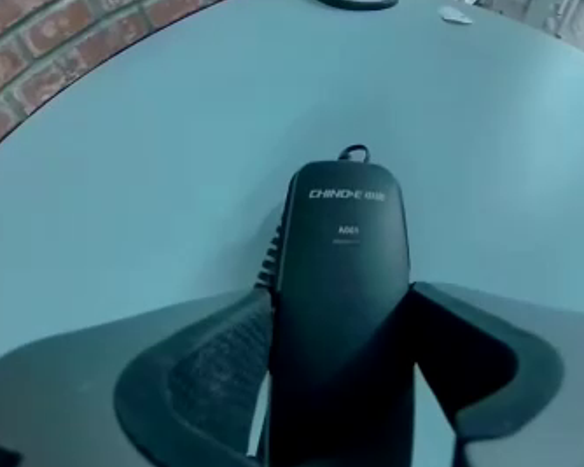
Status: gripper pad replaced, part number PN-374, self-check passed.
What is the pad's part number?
PN-374
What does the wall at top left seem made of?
Bricks and mortar
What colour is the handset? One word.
Black
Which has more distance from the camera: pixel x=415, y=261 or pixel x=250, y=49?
pixel x=250, y=49
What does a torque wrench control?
How tightly a fastener is turned
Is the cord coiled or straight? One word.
Coiled
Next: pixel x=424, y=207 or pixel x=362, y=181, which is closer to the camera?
pixel x=362, y=181
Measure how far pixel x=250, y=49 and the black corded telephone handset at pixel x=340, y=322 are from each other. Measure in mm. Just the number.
322
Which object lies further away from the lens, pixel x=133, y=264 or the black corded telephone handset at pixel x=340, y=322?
pixel x=133, y=264
